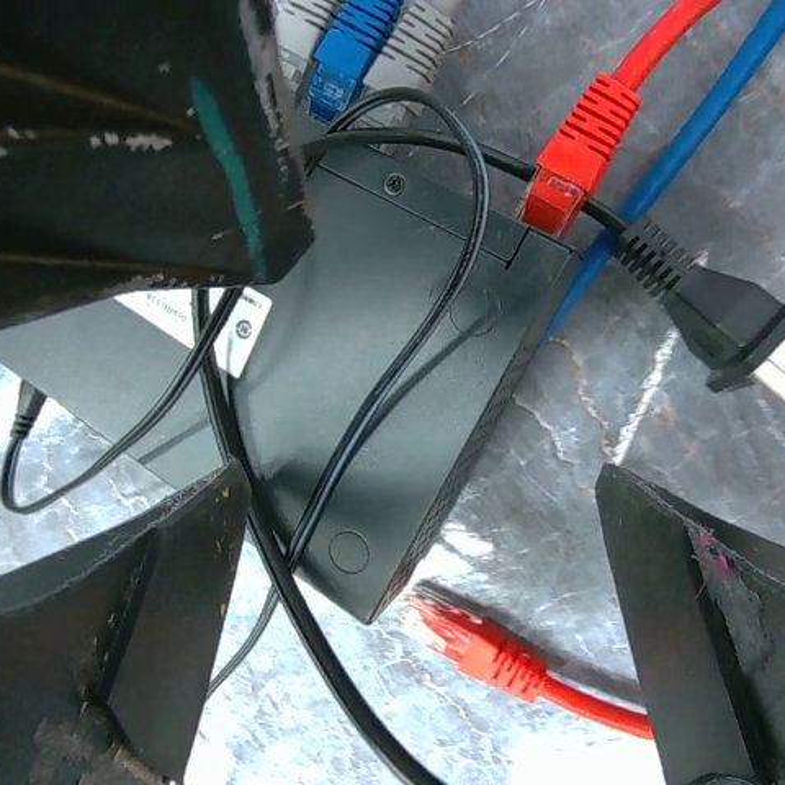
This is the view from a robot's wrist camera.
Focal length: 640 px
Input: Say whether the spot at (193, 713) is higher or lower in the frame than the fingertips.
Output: Lower
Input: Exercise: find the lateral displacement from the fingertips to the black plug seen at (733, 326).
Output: Right 66 mm
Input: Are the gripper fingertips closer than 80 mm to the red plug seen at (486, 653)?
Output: Yes
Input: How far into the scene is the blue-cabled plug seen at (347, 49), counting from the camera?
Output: Approx. 149 mm
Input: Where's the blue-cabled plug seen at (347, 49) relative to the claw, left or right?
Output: Left
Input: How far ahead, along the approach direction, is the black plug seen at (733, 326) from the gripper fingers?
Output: Approx. 17 mm
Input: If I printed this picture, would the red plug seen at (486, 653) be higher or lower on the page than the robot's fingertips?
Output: Lower
